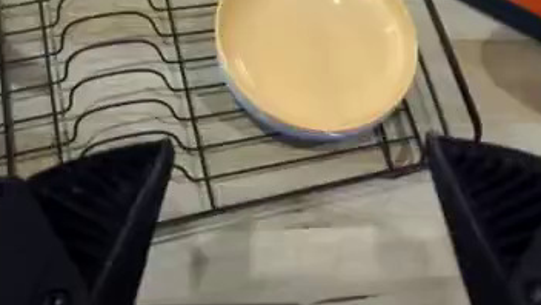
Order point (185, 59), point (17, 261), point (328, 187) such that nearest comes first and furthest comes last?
point (17, 261) < point (328, 187) < point (185, 59)

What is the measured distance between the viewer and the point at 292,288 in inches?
18.33

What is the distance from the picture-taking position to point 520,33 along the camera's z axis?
0.570 meters

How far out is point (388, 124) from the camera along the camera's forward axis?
519 mm

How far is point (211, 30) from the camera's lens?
1.706 feet

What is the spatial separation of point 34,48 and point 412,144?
0.350 metres

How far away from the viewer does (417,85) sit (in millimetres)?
535

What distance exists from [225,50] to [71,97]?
13.6 cm

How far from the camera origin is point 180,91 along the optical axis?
1.644ft

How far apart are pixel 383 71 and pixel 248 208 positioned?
16.5 centimetres

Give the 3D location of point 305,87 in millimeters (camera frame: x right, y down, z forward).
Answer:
(29, -56, 472)

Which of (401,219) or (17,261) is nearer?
(17,261)

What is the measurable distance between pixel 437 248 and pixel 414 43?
0.585 feet

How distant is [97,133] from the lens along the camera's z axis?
482 millimetres

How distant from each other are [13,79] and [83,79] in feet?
0.201

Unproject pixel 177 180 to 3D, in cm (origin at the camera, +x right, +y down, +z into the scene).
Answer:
(-7.7, 2.3, 47.7)

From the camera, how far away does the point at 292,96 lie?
1.533 ft

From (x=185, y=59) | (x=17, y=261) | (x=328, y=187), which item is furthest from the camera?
(x=185, y=59)

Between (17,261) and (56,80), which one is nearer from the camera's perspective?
(17,261)

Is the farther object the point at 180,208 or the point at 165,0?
the point at 165,0

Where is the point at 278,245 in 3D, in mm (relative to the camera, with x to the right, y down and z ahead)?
(7, 76, 474)

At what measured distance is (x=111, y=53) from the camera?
50.5cm

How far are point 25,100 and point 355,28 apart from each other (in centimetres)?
29.2
